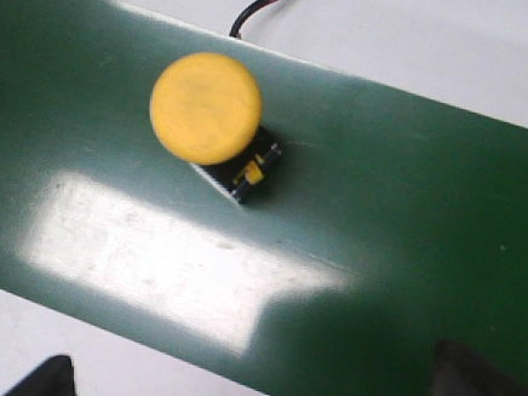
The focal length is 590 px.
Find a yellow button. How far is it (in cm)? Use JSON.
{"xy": [207, 99], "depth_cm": 19.5}
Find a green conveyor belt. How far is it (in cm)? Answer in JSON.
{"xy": [414, 222], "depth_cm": 26.0}
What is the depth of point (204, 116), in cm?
19.5
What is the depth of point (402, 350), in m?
0.25
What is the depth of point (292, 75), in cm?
27.3
